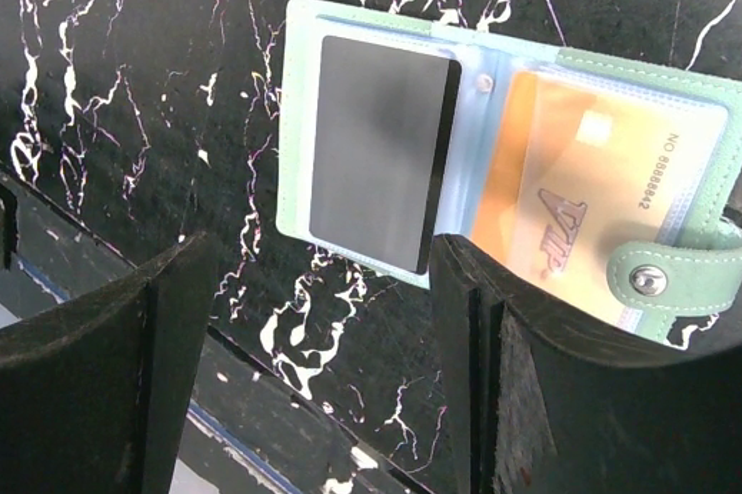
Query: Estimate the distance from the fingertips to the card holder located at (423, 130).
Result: 0.070 m.
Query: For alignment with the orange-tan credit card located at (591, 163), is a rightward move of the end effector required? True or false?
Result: True.
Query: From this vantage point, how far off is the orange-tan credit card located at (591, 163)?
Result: 0.176 m.
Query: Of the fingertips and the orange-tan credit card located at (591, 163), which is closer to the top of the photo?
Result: The orange-tan credit card located at (591, 163).
